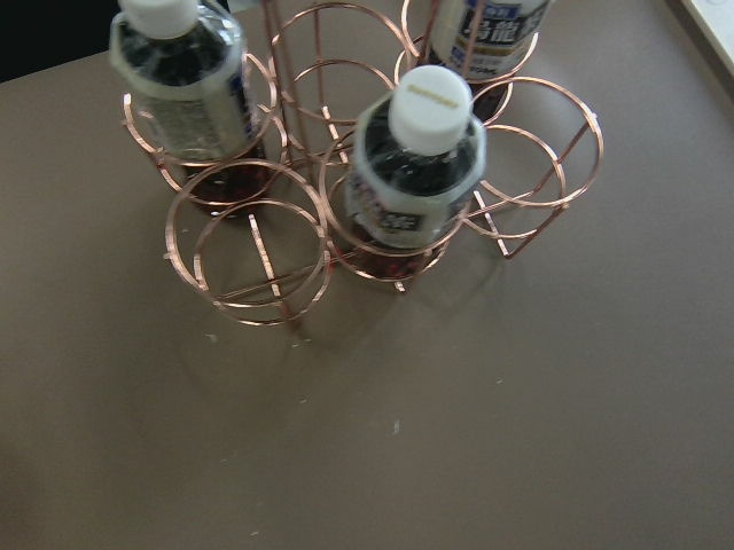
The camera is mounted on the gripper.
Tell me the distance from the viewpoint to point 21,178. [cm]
41.0 centimeters, roughly.
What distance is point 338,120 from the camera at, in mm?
I'd say 429 millimeters.
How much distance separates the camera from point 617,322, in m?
I'd say 0.406 meters.
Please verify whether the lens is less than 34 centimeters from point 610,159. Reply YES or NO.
NO.
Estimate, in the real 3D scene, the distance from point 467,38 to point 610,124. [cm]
Around 20.4 centimeters.
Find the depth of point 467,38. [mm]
The depth is 310 millimeters.
